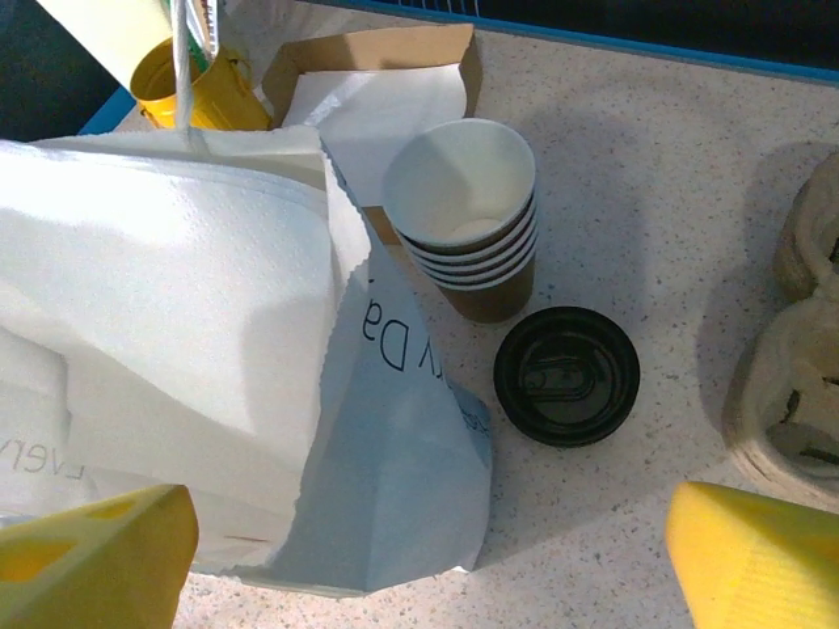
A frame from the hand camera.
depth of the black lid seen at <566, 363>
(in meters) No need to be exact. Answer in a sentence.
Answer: Measured from the camera, the black lid seen at <566, 363> is 0.34m away.
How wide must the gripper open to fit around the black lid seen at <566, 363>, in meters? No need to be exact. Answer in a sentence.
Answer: From the image, the width of the black lid seen at <566, 363> is estimated at 0.09m.
